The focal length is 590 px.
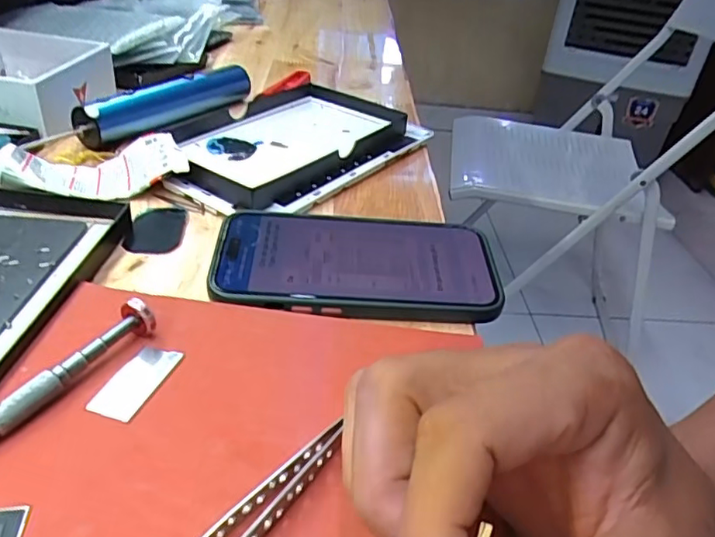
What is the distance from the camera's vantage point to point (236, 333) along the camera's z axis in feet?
0.885

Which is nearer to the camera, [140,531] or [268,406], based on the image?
[140,531]

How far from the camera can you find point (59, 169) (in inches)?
14.64

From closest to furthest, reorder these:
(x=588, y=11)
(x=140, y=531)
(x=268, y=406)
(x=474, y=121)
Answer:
(x=140, y=531), (x=268, y=406), (x=474, y=121), (x=588, y=11)

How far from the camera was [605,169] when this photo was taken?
4.081 ft

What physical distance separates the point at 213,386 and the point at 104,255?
0.395 ft

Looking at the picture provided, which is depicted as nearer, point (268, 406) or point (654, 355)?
point (268, 406)

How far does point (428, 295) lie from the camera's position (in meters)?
0.297

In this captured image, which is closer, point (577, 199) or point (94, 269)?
point (94, 269)

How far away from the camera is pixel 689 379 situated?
1278mm

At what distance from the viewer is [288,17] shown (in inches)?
31.34

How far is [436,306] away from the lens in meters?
0.293

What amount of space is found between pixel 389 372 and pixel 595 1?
1476mm

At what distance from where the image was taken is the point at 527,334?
138.8 centimetres

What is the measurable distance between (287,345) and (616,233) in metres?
1.348

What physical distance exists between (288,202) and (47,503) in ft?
0.728

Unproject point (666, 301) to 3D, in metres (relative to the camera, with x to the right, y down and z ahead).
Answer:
(0.786, 0.084, 1.507)

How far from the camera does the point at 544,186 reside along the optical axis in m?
1.256

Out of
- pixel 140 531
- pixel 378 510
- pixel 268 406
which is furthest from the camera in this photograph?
pixel 268 406

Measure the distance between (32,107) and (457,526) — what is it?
0.389 meters

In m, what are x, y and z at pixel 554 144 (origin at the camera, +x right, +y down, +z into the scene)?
(0.412, -0.258, 1.236)

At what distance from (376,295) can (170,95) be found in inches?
9.37

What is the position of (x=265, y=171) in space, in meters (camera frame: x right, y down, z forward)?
(-0.071, -0.075, 0.459)
